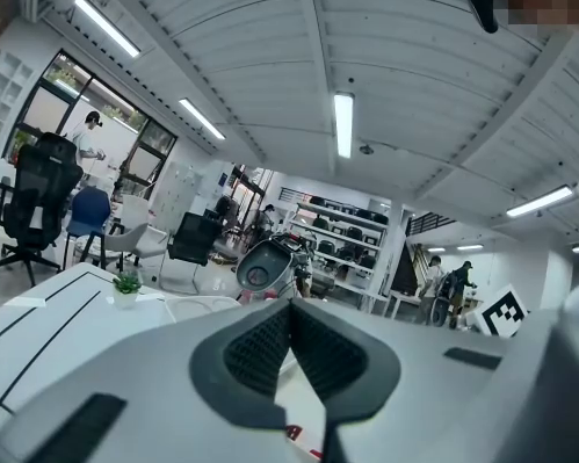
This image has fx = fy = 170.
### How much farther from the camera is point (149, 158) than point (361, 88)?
1.69 m

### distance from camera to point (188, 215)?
1.74 m

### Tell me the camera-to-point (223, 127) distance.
3.05 m

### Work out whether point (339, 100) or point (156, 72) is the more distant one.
point (156, 72)

